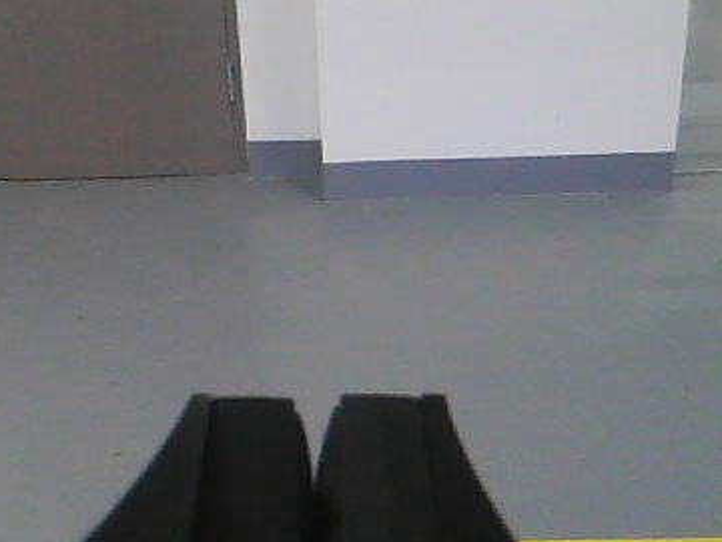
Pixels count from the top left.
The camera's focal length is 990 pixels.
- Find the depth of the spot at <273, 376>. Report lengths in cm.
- I'd estimate 188 cm.
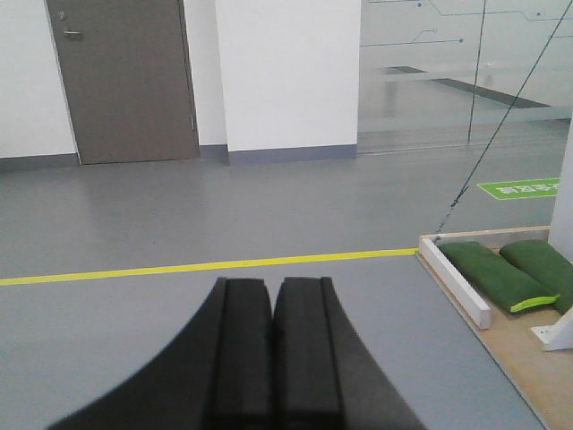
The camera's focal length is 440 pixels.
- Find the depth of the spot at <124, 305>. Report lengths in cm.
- I'd estimate 168 cm.
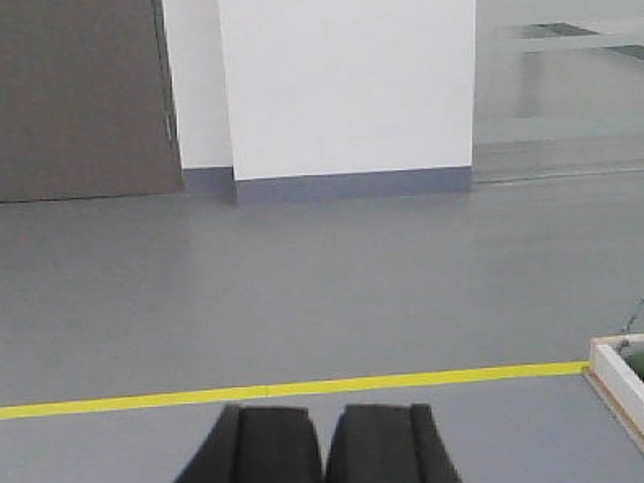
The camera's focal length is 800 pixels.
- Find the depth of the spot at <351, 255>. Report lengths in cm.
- I'd estimate 264 cm.
